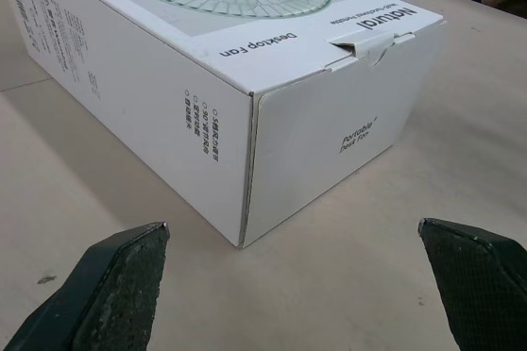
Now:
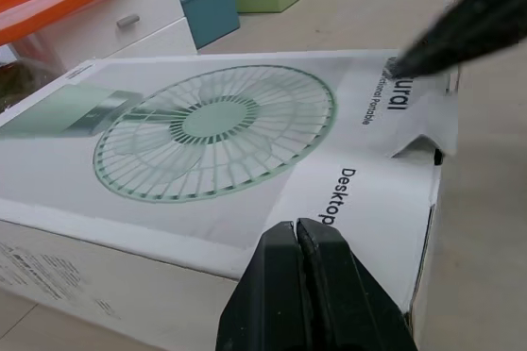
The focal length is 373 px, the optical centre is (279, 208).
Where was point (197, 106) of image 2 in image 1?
out of view
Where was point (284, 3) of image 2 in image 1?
out of view
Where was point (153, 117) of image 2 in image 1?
out of view
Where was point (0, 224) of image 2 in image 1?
out of view
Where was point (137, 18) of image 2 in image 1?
out of view
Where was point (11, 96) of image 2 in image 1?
out of view
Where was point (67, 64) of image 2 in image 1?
out of view
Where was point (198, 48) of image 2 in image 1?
out of view
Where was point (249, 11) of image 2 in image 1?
out of view
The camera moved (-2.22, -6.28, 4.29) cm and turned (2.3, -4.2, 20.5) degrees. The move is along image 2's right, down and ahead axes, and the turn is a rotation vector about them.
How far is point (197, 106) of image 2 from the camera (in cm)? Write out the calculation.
Same point in image 1: out of view, so can't triangulate
Estimated depth: about 18.0 cm
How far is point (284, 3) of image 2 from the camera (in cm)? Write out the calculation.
Same point in image 1: out of view, so can't triangulate
Estimated depth: about 54.7 cm
